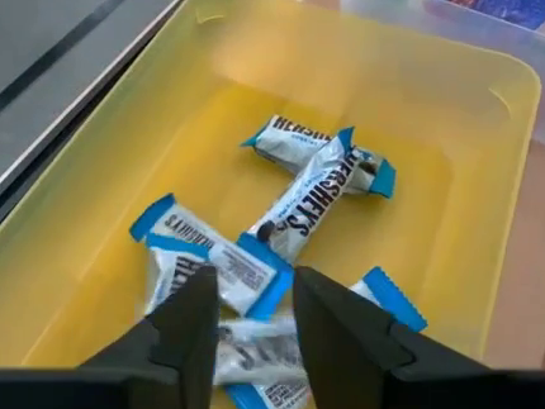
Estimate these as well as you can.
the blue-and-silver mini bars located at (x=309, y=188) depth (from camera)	21.5 cm
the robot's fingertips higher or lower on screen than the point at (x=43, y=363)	higher
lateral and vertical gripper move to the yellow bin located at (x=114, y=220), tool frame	left 7.2 cm; down 3.2 cm
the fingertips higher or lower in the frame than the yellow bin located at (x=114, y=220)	lower
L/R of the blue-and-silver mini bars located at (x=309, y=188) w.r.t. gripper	right
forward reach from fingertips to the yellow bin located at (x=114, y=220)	12.8 cm
